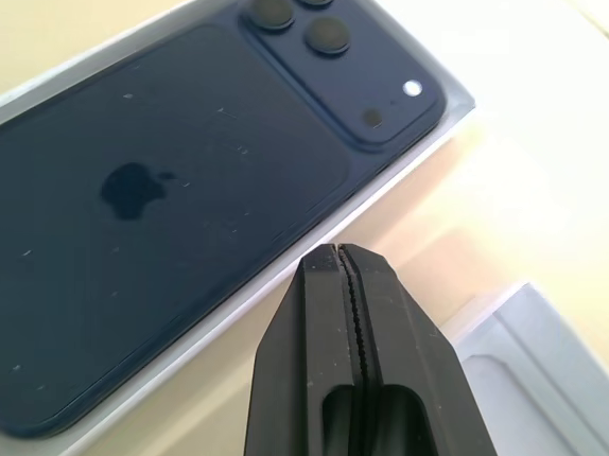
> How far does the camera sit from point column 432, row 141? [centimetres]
16.0 cm
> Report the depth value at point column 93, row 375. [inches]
4.1 in
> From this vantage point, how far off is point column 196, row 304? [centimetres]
11.4 cm
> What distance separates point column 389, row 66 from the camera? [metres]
0.156 m
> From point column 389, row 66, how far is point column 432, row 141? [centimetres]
3.2 cm
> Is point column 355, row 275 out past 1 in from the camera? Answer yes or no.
Yes
